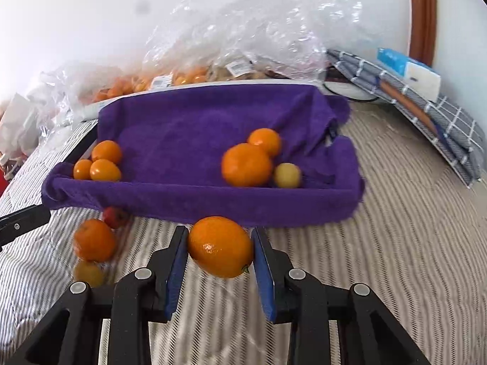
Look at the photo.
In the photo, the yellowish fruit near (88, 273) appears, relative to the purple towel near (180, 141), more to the left.
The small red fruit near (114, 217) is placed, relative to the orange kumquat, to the left in this shot.
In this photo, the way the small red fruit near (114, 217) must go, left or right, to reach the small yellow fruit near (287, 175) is right.
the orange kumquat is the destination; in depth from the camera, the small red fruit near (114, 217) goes closer
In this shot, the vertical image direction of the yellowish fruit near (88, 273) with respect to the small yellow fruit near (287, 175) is down.
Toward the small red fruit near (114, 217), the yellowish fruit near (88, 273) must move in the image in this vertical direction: up.
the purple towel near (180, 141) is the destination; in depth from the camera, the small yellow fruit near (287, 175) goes farther
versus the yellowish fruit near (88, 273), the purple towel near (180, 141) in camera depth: farther
